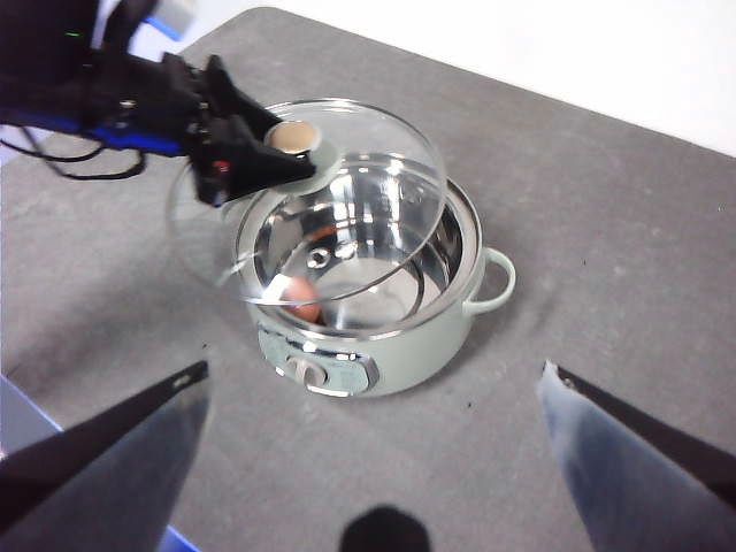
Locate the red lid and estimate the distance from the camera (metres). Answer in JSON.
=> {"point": null, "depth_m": null}
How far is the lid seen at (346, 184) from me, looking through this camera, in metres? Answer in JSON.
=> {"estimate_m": 0.562}
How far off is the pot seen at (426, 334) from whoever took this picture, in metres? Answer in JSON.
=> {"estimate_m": 0.453}
